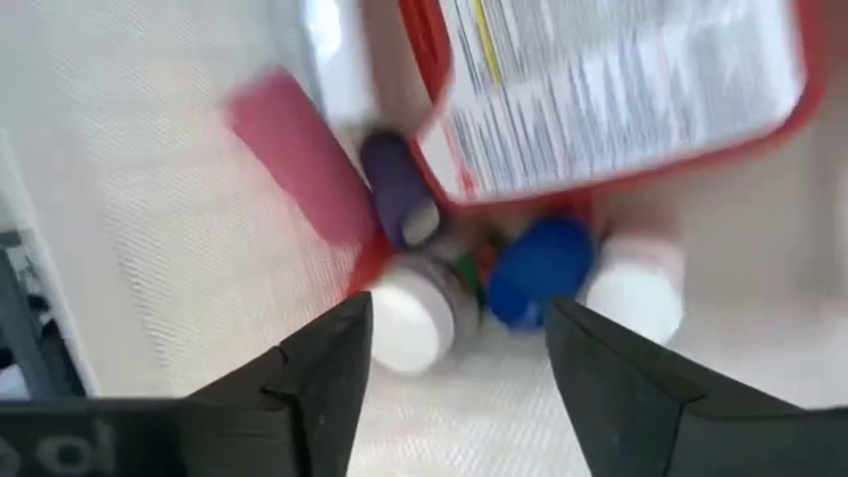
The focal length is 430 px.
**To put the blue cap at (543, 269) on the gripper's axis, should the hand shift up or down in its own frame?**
In the end effector's frame, the vertical direction toward the blue cap at (543, 269) is down.

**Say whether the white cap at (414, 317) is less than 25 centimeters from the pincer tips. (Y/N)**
Y

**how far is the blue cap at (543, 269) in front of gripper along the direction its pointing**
Looks like 9.9 centimeters.

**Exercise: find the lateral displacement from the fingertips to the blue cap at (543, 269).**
4.7 centimeters right to line up with the blue cap at (543, 269).

